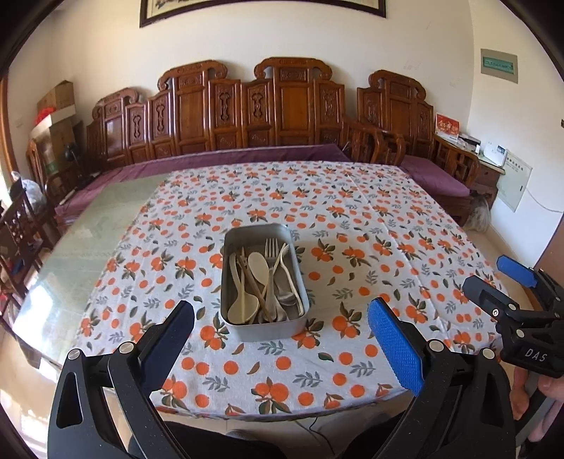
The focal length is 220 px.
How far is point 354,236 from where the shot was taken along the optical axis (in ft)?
1.567

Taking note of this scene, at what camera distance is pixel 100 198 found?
67.5 centimetres

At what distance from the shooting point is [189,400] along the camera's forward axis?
215 mm

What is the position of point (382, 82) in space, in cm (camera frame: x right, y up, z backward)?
(74.2, 115.6, -114.9)

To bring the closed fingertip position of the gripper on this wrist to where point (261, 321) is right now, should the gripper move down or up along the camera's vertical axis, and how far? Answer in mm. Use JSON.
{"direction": "down", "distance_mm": 87}

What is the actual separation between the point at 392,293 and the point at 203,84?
1.559 meters

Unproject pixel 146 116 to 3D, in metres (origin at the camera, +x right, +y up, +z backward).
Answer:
(-0.992, 0.909, -1.172)

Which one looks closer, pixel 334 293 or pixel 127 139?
pixel 334 293

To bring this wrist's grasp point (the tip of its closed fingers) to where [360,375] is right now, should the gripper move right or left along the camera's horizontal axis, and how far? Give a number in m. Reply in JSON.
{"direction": "right", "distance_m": 0.111}

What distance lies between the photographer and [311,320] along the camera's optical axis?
0.323 metres

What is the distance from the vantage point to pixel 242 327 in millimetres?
261

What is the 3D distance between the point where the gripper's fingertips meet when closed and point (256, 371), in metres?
0.198

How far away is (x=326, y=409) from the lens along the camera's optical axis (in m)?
0.217

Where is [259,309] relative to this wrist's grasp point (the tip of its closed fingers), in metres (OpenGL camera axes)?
(-0.033, -0.072, -0.190)

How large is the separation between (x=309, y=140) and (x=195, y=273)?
4.161 ft

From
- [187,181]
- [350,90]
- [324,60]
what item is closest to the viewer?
[187,181]

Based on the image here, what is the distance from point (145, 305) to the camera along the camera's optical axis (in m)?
0.329

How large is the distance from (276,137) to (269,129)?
7.7 cm

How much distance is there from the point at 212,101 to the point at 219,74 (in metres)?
0.202

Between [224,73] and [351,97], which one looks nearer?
[224,73]

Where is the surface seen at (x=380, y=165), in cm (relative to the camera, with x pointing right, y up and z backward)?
(43.5, 33.0, -84.7)

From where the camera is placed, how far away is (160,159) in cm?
130.4

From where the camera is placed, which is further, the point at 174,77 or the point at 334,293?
the point at 174,77

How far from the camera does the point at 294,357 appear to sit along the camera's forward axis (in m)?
0.276

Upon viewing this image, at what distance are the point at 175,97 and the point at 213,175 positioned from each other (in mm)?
994

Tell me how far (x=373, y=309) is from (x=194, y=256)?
1.306 ft

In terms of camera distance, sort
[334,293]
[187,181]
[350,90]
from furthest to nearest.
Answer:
1. [350,90]
2. [187,181]
3. [334,293]
